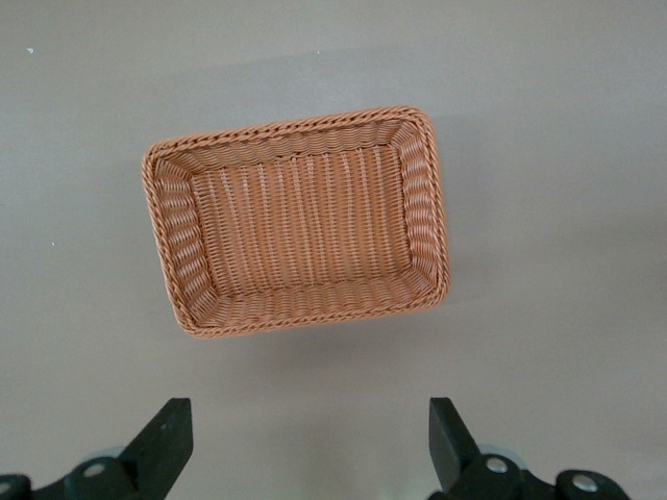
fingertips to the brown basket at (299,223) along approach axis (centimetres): 37.7
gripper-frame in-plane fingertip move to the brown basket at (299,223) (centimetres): left: 3.9, up: 7.0
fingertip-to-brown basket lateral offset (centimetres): left: 3.9
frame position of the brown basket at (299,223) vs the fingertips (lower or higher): higher
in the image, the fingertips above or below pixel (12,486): above
